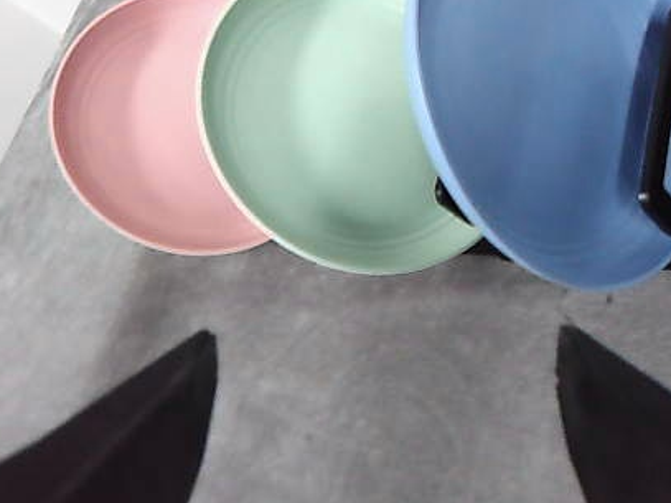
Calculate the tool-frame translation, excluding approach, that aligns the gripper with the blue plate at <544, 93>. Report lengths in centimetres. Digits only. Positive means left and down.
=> (-7.8, 2.2)
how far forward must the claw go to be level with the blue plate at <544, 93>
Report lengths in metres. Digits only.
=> 0.246
